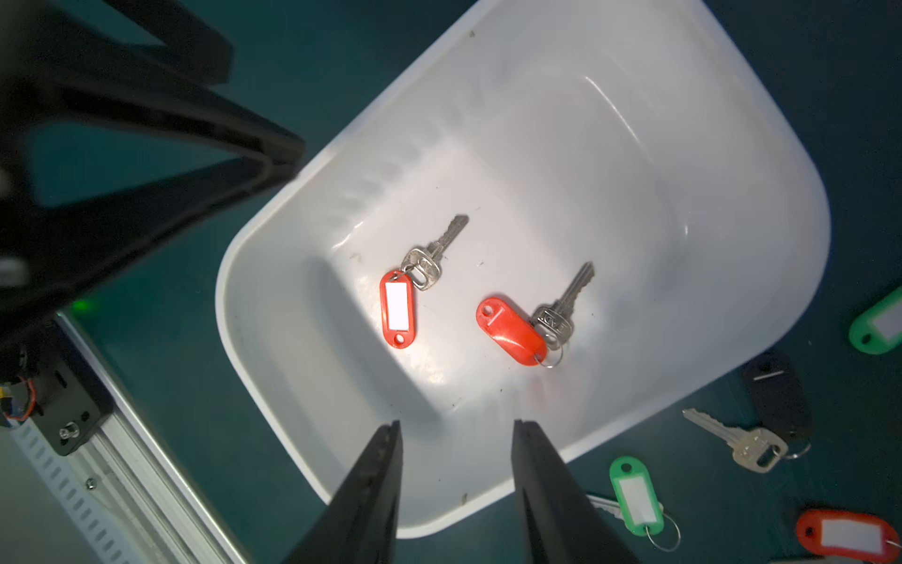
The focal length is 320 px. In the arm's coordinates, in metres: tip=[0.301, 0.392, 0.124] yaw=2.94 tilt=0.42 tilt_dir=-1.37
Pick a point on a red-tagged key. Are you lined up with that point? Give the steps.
Red-tagged key: at (512, 332)
Where the gripper would land: (488, 344)
Gap right in the picture ≈ 0.014 m
Gap up in the picture ≈ 0.009 m
Picture right, in the arm's axes = (cos(yaw), sin(yaw)) = (cos(2.94), sin(2.94)) = (-0.980, 0.200)
Picture up, in the arm's axes = (-sin(yaw), cos(yaw)) = (-0.200, -0.980)
Move = gap right × picture right + gap up × picture up = 0.014 × (-0.980, 0.200) + 0.009 × (-0.200, -0.980) = (-0.016, -0.006) m
Target = tip + move = (0.301, 0.392) + (-0.016, -0.006) = (0.285, 0.386) m
Distance to move = √((-0.016)² + (-0.006)²) = 0.017 m
Lined up (within 0.02 m)? 0.017 < 0.02, so yes
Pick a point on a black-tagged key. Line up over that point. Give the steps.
Black-tagged key: at (768, 374)
Where the gripper would land: (488, 344)
Gap right in the picture ≈ 0.155 m
Gap up in the picture ≈ -0.009 m
Picture right, in the arm's axes = (cos(yaw), sin(yaw)) = (cos(2.94), sin(2.94)) = (-0.980, 0.200)
Picture up, in the arm's axes = (-sin(yaw), cos(yaw)) = (-0.200, -0.980)
Move = gap right × picture right + gap up × picture up = 0.155 × (-0.980, 0.200) + (-0.009) × (-0.200, -0.980) = (-0.150, 0.040) m
Target = tip + move = (0.301, 0.392) + (-0.150, 0.040) = (0.151, 0.432) m
Distance to move = √((-0.150)² + 0.040²) = 0.155 m
Already lined up (within 0.02 m)? 0.155 ≥ 0.02, so no
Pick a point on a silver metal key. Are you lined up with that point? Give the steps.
Silver metal key: at (421, 261)
Where the gripper would land: (488, 344)
Gap right in the picture ≈ -0.042 m
Gap up in the picture ≈ 0.047 m
Picture right, in the arm's axes = (cos(yaw), sin(yaw)) = (cos(2.94), sin(2.94)) = (-0.980, 0.200)
Picture up, in the arm's axes = (-sin(yaw), cos(yaw)) = (-0.200, -0.980)
Move = gap right × picture right + gap up × picture up = -0.042 × (-0.980, 0.200) + 0.047 × (-0.200, -0.980) = (0.032, -0.054) m
Target = tip + move = (0.301, 0.392) + (0.032, -0.054) = (0.333, 0.338) m
Distance to move = √(0.032² + (-0.054)²) = 0.063 m
Lined up (within 0.02 m)? 0.063 ≥ 0.02, so no
